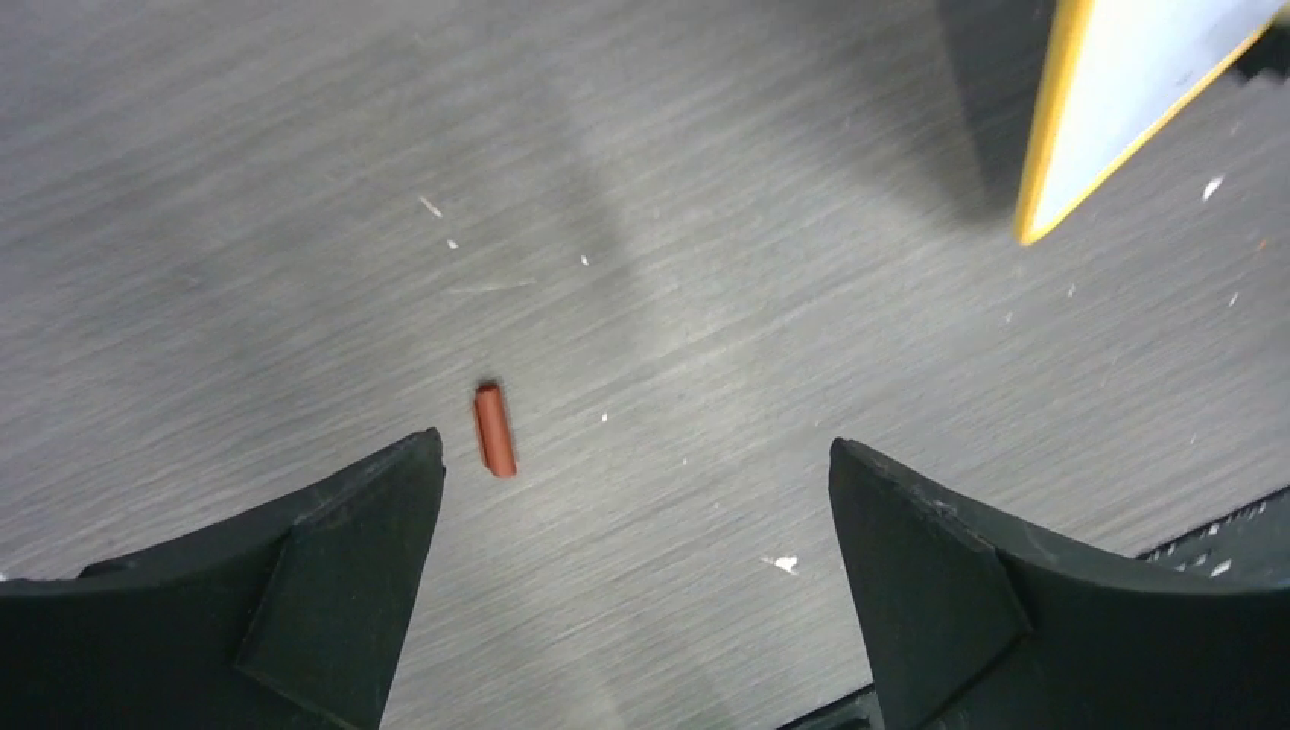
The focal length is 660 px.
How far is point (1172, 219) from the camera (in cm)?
32.0
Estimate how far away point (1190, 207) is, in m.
0.320
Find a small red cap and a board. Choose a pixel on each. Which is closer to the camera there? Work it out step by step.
Small red cap: at (493, 431), depth: about 29.5 cm
Board: at (1135, 76), depth: about 21.4 cm
Depths: 21.4 < 29.5
Closer to the camera: board
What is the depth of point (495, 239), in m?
0.278
